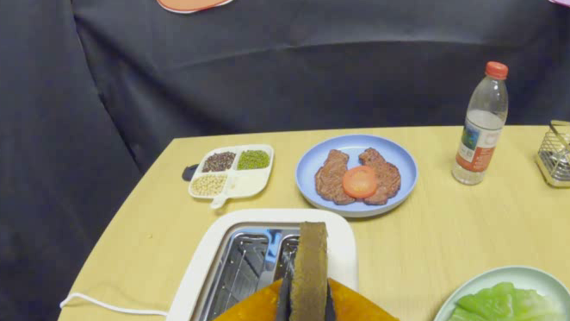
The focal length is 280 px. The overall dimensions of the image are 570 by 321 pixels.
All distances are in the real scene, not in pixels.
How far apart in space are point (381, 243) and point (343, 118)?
1.490 ft

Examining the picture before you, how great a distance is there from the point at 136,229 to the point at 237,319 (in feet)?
1.516

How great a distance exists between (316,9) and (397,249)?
1.965ft

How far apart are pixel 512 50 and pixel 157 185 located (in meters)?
0.978

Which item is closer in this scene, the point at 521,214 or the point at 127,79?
the point at 521,214

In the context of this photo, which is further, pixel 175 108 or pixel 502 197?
pixel 175 108

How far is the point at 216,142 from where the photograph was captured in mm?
682

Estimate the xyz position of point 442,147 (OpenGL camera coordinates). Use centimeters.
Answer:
(33.2, 3.3, -52.2)

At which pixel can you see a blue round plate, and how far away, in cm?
(307, 179), 47.8 cm

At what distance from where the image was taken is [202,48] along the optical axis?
2.099 feet

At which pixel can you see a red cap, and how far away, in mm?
[497, 72], 279 mm

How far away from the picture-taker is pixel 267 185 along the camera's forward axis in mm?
504

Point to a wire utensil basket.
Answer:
(563, 154)

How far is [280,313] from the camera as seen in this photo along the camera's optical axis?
98 millimetres

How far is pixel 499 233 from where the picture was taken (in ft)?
1.010

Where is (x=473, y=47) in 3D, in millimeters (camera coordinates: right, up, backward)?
(470, 334, -529)

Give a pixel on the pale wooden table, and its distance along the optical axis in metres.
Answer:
[442, 242], 0.330 metres

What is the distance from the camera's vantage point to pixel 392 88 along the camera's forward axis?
651 mm

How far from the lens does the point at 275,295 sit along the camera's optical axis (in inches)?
4.61

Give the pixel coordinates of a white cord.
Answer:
(109, 306)

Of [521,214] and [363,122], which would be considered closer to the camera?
[521,214]

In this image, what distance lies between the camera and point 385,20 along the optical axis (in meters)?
0.550

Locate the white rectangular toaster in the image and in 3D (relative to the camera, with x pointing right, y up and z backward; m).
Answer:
(201,277), at (-0.060, -0.092, -0.171)
